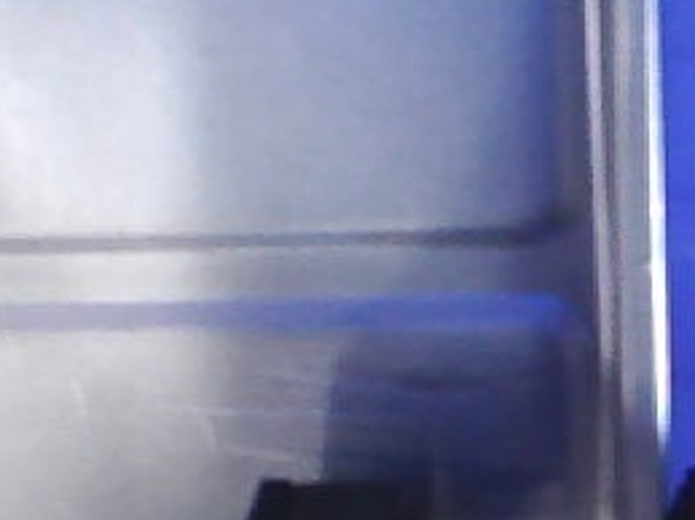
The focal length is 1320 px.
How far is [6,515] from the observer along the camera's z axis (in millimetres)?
140

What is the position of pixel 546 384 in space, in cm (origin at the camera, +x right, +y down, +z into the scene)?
(1.8, 1.2, 12.2)

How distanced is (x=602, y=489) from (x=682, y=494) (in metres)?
0.015

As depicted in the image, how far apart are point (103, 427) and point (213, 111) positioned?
34mm

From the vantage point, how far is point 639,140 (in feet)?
0.378

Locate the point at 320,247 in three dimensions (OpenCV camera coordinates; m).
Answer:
(-0.002, -0.001, 0.128)

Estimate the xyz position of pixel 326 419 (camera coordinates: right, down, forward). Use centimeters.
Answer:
(-0.2, 1.5, 13.0)

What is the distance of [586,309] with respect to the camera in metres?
0.120

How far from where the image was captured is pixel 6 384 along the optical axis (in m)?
0.138

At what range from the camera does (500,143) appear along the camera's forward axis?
12.1cm

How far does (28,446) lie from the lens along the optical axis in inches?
5.46

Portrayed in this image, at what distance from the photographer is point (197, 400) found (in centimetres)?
13.4

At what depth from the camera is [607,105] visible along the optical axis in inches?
4.59

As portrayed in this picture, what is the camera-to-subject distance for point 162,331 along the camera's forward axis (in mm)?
133

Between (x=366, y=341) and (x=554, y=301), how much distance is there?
0.019m

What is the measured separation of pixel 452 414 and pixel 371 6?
3.9cm

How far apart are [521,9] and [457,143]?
1.4 centimetres

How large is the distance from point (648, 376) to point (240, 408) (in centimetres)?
4.0
